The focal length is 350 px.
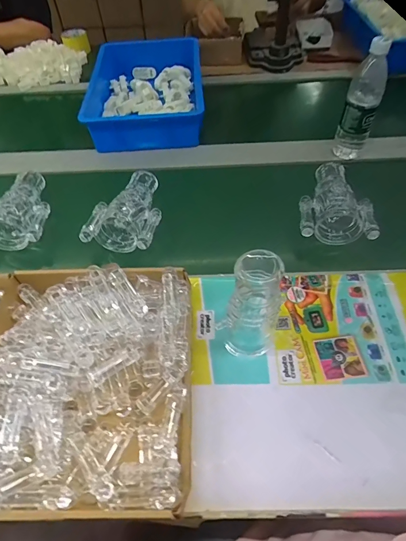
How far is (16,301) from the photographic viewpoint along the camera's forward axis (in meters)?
0.54

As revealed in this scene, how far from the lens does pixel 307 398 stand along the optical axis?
0.48 meters

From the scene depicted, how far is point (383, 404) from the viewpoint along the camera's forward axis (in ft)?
1.54

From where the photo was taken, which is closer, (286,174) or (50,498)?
(50,498)

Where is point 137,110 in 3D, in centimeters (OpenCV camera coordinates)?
(-17.1, -41.6, 91.3)

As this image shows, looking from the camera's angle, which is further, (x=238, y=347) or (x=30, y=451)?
(x=238, y=347)

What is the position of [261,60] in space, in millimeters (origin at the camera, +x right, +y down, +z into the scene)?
(171, -609, 1019)

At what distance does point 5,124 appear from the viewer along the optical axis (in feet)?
4.33

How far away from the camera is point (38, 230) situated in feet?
2.09

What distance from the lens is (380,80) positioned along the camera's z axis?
0.65m

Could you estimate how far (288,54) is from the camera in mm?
1018

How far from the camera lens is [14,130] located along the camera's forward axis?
134.1 cm

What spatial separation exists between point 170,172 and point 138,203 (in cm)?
33.2

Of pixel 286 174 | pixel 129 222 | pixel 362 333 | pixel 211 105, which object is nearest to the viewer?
pixel 362 333

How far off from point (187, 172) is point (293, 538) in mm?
787

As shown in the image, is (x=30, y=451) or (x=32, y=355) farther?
(x=32, y=355)

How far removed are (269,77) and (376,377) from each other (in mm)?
927

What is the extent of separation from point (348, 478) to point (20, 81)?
4.117 ft

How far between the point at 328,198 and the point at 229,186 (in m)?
0.33

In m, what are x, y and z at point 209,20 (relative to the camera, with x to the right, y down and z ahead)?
(0.020, -0.772, 1.084)

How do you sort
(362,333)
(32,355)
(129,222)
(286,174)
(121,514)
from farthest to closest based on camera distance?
(286,174)
(129,222)
(362,333)
(32,355)
(121,514)

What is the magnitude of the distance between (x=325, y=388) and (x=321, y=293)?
151 mm

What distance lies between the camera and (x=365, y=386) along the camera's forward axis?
480 mm
